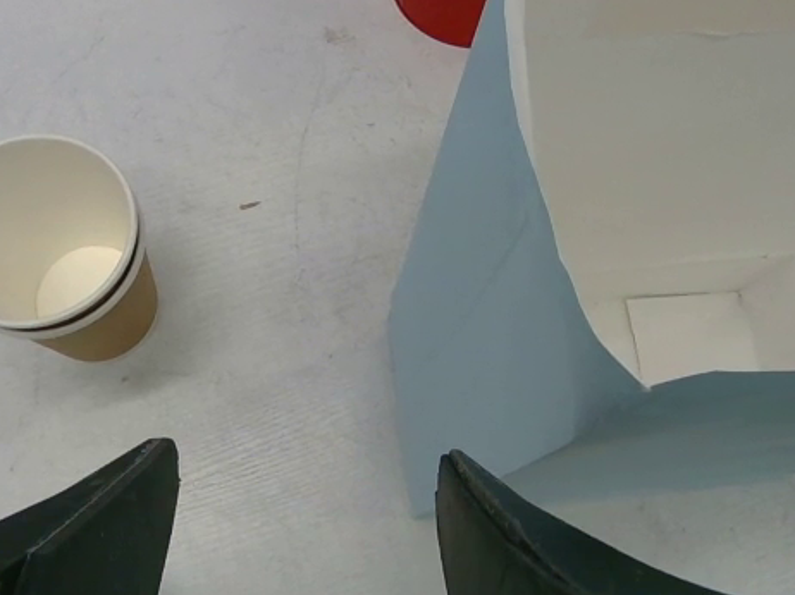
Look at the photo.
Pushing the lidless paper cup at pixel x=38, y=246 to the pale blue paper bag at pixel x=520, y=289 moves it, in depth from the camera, closer
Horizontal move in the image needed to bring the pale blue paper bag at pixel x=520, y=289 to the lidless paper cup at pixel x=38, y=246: left.
